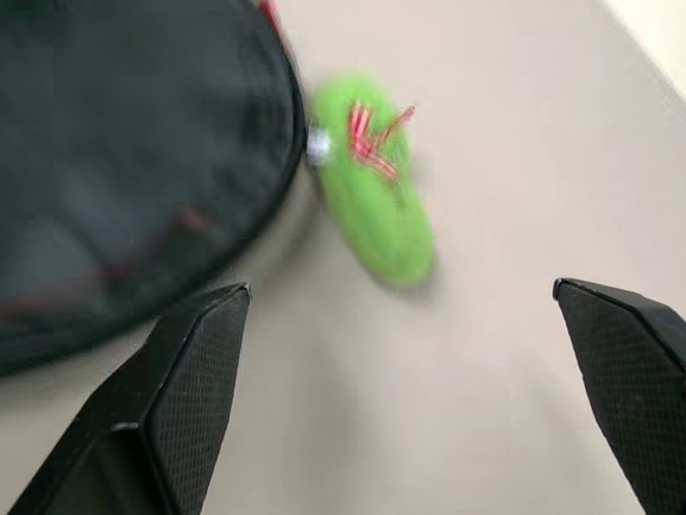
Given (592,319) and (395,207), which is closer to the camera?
(592,319)

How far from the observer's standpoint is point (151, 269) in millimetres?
147

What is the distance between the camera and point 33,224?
0.448 ft

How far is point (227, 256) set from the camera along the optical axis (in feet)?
0.519

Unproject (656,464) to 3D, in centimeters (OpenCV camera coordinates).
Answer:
(4.7, 3.1, 6.8)

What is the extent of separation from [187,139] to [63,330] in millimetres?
77

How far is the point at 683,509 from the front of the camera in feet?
0.207

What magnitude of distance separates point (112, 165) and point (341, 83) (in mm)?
102

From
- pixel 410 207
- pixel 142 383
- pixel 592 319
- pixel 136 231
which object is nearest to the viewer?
pixel 142 383

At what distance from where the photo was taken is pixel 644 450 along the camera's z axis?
0.234ft

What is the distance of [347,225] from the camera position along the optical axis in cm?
18.8

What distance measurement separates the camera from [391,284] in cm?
19.6

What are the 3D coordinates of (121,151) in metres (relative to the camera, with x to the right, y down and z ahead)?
(-0.073, -0.035, 0.156)

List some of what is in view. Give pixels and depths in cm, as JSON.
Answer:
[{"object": "small green tag", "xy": [375, 194], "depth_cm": 18.5}]

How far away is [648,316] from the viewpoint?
2.88 inches

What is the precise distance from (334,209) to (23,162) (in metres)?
0.105

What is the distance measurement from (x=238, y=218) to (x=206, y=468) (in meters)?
0.101

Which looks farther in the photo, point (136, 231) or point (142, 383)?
point (136, 231)
